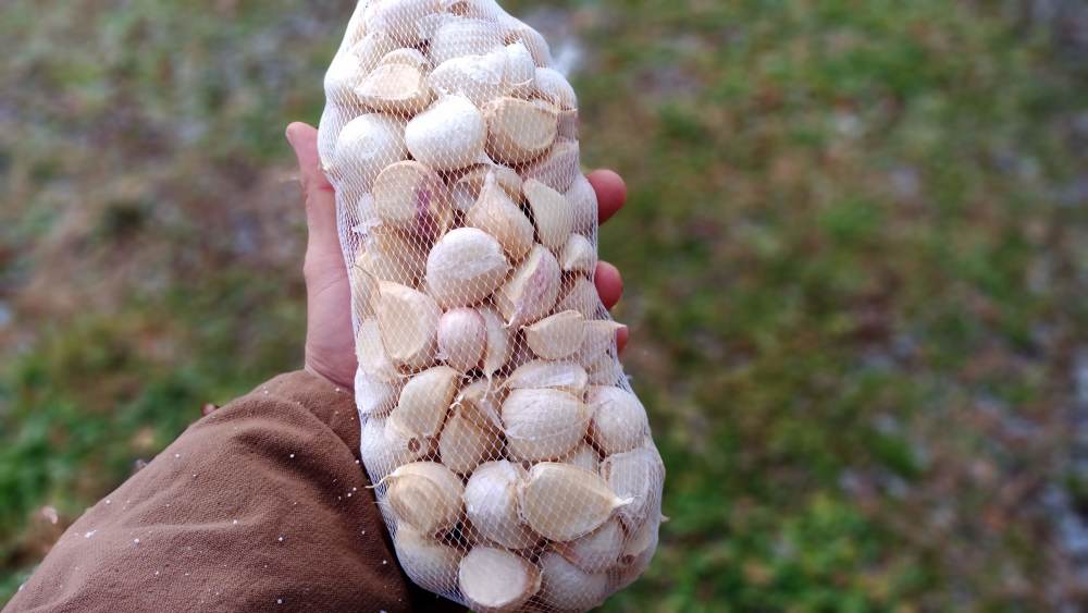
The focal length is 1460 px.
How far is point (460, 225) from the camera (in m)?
0.464
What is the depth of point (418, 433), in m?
0.449
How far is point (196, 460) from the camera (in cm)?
44.7
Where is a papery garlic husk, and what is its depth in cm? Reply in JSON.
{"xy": [566, 501], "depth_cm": 43.6}
